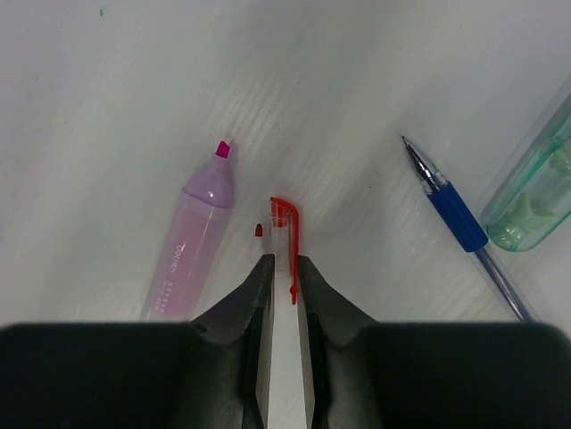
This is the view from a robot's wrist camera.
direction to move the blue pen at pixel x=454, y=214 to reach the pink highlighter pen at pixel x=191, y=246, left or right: left
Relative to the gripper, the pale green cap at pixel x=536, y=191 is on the right.
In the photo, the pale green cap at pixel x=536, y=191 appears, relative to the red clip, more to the right.
